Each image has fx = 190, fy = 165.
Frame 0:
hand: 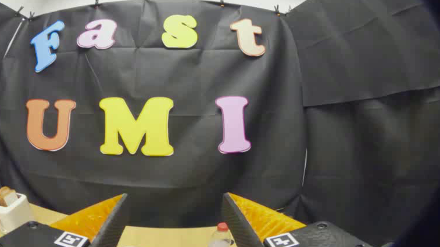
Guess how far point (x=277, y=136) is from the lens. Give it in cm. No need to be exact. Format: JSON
{"answer_cm": 93}
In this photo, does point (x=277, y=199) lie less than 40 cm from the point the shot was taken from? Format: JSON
{"answer": false}
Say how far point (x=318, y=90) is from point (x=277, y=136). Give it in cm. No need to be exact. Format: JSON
{"answer_cm": 36}
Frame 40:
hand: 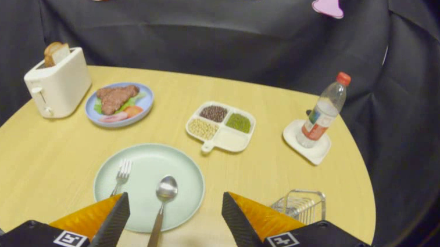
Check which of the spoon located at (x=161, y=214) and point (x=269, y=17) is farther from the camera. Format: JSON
{"answer": "point (x=269, y=17)"}
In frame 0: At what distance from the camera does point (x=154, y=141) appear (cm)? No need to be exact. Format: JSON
{"answer_cm": 78}
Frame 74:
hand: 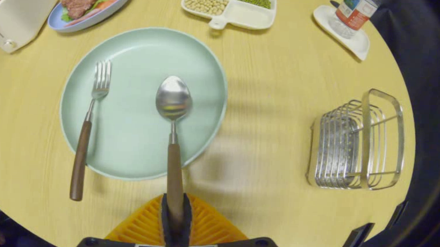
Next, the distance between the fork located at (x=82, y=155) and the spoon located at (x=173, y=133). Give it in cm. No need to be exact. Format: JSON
{"answer_cm": 10}
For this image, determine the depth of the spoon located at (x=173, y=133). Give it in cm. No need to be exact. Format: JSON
{"answer_cm": 18}
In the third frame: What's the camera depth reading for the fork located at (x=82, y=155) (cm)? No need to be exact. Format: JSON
{"answer_cm": 15}
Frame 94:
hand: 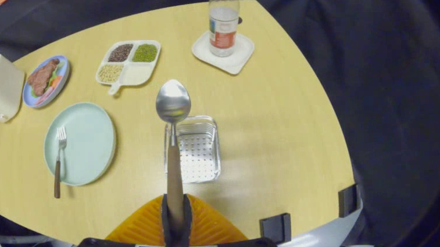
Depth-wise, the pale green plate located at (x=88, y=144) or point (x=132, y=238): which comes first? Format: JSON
{"answer": "point (x=132, y=238)"}
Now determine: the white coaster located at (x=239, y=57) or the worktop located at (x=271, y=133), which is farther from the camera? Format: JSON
{"answer": "white coaster"}
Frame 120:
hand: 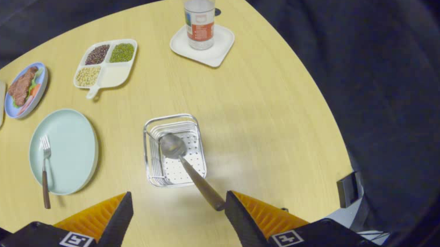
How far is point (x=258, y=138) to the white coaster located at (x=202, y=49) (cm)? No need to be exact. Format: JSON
{"answer_cm": 26}
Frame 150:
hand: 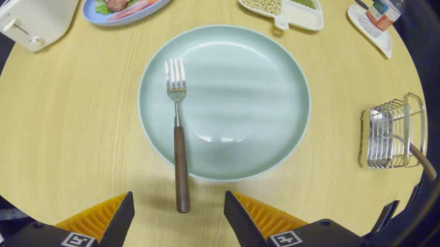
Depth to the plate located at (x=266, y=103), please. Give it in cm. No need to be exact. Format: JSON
{"answer_cm": 23}
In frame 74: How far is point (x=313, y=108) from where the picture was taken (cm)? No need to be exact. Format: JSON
{"answer_cm": 24}
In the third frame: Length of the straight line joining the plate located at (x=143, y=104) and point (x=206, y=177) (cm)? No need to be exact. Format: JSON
{"answer_cm": 12}
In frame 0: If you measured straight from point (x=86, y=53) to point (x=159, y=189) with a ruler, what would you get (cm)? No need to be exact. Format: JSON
{"answer_cm": 85}
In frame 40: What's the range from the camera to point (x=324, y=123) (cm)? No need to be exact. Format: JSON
{"answer_cm": 41}
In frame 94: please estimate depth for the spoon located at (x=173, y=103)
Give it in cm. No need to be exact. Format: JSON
{"answer_cm": 19}
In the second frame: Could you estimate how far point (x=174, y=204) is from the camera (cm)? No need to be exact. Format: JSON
{"answer_cm": 29}
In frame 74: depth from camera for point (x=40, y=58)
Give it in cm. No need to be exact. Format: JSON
{"answer_cm": 21}
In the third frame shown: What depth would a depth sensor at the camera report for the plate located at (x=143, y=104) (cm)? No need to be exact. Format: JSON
{"answer_cm": 21}
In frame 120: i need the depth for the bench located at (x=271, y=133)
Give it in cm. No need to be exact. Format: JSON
{"answer_cm": 34}
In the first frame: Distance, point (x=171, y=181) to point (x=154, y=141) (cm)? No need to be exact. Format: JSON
{"answer_cm": 22}
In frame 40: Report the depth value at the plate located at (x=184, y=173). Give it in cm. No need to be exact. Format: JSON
{"answer_cm": 34}
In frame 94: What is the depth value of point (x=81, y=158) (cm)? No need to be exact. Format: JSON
{"answer_cm": 31}
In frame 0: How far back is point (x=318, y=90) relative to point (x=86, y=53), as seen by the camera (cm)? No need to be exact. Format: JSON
{"answer_cm": 20}
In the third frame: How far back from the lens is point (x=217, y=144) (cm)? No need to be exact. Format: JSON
{"answer_cm": 21}
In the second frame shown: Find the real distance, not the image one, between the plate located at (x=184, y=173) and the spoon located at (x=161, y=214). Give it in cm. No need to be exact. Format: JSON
{"answer_cm": 10}
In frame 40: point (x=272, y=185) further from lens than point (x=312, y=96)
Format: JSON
{"answer": false}
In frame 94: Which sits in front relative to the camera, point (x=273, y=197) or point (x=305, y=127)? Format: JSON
{"answer": "point (x=273, y=197)"}
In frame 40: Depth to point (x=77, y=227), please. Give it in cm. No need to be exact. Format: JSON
{"answer_cm": 7}
